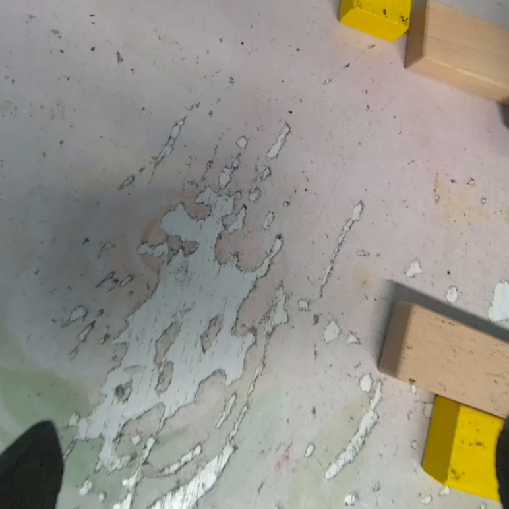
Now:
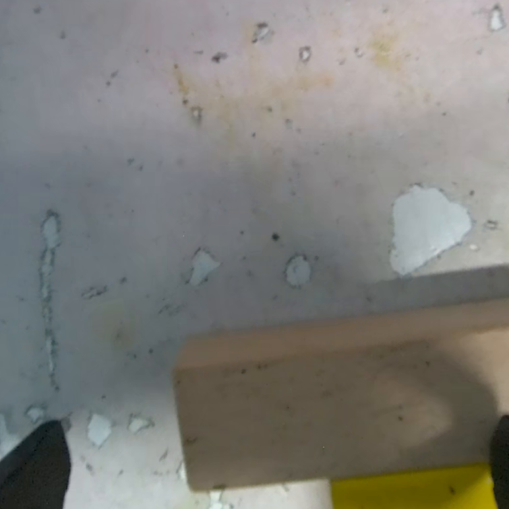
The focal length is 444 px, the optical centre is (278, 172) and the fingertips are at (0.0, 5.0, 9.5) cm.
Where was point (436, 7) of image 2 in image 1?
out of view
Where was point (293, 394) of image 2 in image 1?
[458, 345]
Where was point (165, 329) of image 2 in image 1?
[386, 291]
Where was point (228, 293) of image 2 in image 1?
[420, 289]
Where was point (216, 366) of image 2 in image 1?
[432, 313]
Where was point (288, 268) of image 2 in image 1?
[448, 291]
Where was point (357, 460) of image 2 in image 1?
[474, 395]
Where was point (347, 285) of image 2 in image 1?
[469, 313]
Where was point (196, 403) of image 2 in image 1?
[418, 327]
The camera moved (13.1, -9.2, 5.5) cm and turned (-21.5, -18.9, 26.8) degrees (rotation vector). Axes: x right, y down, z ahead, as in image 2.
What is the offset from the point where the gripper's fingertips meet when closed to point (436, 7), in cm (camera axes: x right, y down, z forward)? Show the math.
Match in image 1: out of view, so can't triangulate
Estimated depth ≈ 9.7 cm
Right of the camera ≈ 3.4 cm
Down from the camera ≈ -3.4 cm
Offset = (right, down, depth) - fingertips = (3.4, -3.4, 9.7) - (0.0, 5.0, 9.5) = (3.4, -8.4, 0.2) cm
Between the fingers? no
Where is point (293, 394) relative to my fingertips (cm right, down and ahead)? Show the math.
Match in image 1: (458, 345)
Lens distortion: small
Corrected for the turn = (458, 345) rotated by (21.5, 18.9, -26.8) degrees = (682, 38)
Shift in x = 682 - 293 = 389 px
Pixels from centre = 682 - 278 = 404 px
Depth = (focal length · move right - pixels from centre · move ahead) / shift = (444 · 13.1 - 404 · 5.5) / 389 = (5816.4 - 2222) / 389 = 3594.4 / 389 = 9.2 cm
Right of the camera ≈ 0.3 cm
Down from the camera ≈ 4.3 cm
Offset = (right, down, depth) - fingertips = (0.3, 4.3, 9.2) - (0.0, 5.0, 9.5) = (0.3, -0.7, -0.3) cm
Between the fingers? yes
